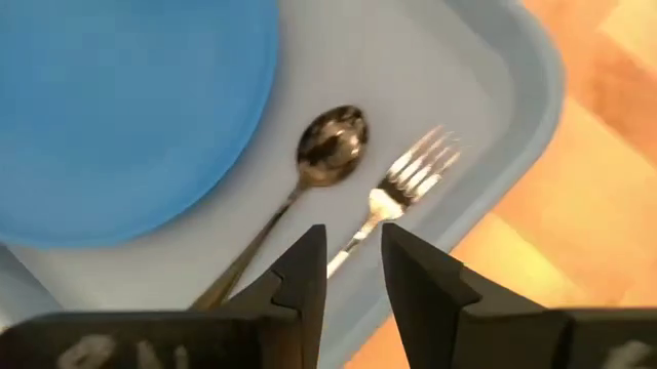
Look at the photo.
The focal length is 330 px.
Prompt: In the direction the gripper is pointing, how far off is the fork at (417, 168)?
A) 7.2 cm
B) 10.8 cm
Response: B) 10.8 cm

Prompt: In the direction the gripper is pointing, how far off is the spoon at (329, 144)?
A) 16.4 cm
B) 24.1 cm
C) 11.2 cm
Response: C) 11.2 cm

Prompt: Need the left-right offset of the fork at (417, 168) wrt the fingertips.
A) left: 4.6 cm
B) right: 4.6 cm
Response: B) right: 4.6 cm

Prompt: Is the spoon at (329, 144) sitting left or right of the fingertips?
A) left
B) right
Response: A) left

